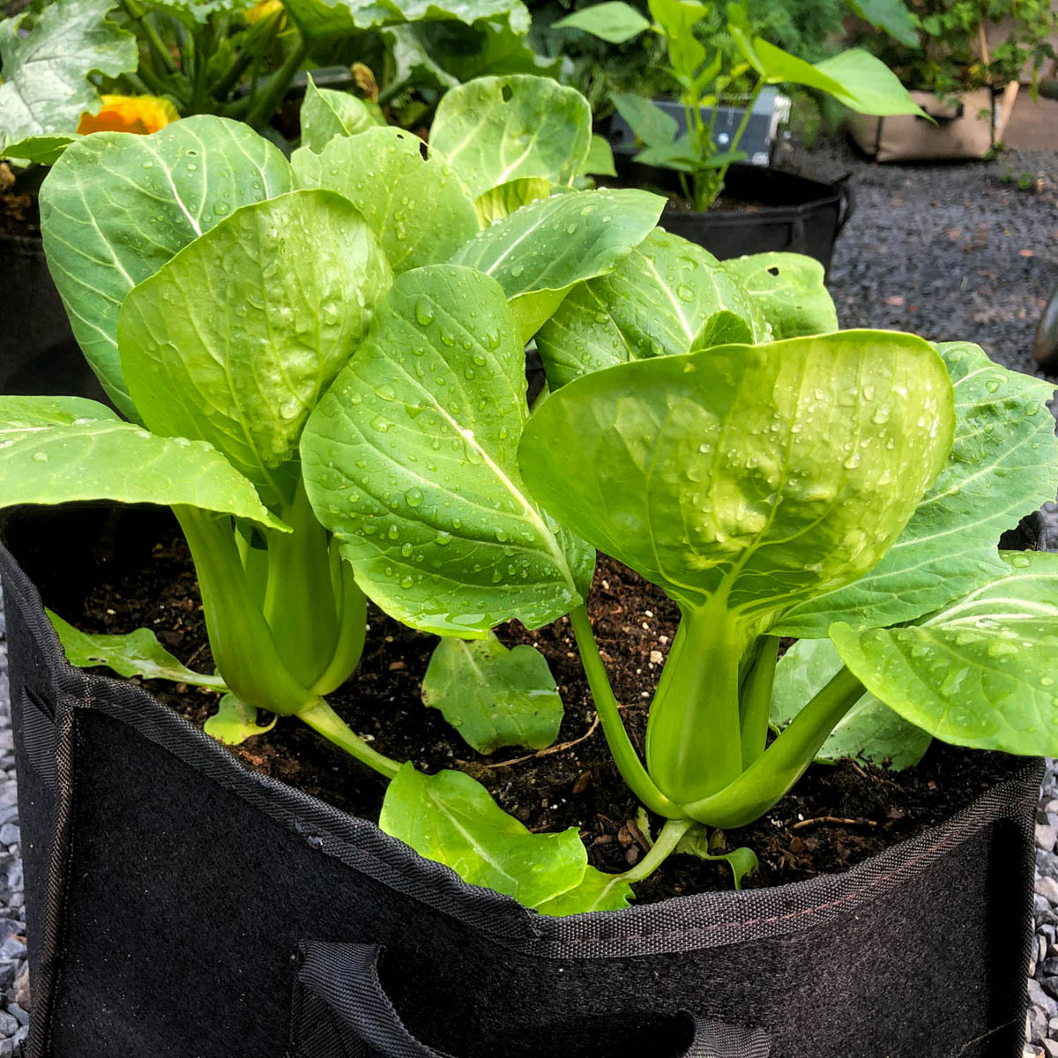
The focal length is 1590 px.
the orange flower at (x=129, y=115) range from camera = 47.5 in.
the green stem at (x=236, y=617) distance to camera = 26.1 in.
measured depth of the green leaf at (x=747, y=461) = 20.9 in.
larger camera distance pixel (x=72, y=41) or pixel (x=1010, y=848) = Pixel (x=72, y=41).
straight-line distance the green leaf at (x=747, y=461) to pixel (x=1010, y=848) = 7.9 in.
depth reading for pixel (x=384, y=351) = 24.2 in.
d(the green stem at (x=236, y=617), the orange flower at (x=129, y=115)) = 26.5 in.
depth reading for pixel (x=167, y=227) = 26.3 in.
